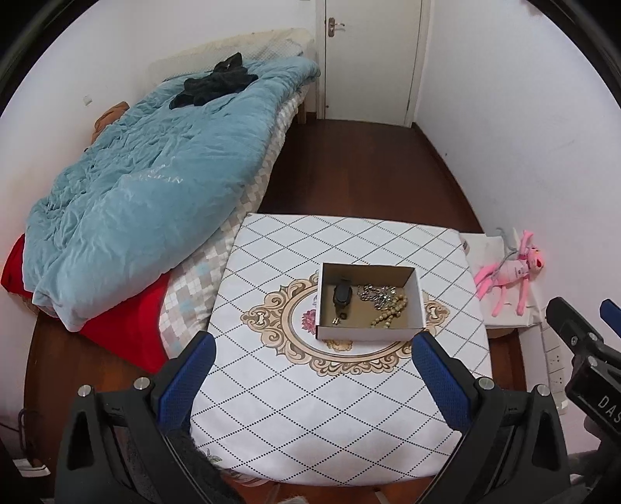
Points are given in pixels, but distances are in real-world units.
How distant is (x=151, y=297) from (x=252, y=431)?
1.014 ft

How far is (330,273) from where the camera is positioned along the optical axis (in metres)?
0.443

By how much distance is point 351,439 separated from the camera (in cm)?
30.7

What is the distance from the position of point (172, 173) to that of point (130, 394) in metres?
0.523

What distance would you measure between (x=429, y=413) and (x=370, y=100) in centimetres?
231.1

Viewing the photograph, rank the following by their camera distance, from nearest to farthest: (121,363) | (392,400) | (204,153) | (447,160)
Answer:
(392,400) → (204,153) → (121,363) → (447,160)

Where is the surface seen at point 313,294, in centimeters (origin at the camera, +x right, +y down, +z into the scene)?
(0.2, 6.1, 46.2)

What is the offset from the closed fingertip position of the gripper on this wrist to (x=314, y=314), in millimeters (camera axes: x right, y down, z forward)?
(3, 60, 309)

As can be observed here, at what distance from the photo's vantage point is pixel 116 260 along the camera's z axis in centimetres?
32.2

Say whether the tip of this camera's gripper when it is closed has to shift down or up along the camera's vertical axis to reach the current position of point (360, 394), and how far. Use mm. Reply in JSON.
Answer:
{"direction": "down", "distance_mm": 186}

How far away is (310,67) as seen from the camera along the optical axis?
122.9 cm

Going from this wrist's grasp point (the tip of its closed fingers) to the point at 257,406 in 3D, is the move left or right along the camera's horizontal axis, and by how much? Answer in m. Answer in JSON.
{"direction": "left", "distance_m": 0.091}

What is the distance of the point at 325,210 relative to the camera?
1.245 meters

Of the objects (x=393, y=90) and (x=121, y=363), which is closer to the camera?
(x=121, y=363)

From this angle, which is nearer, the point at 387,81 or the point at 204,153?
the point at 204,153

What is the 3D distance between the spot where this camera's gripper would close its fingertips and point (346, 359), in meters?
0.297

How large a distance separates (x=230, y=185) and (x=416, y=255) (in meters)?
0.462

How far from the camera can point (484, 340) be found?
0.389 metres

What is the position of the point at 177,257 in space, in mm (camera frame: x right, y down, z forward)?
(-268, -12, 422)

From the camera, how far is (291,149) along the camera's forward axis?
1.631 m

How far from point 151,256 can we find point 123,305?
13.1cm

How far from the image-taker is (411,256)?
513 mm

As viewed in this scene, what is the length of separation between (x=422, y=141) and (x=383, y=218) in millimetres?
1189

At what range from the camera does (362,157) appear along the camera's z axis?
5.136 ft

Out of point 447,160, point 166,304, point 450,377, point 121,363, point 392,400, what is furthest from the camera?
point 447,160

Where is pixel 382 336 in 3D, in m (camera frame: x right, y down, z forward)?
(0.119, 0.123, 0.377)

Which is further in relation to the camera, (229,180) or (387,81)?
(387,81)
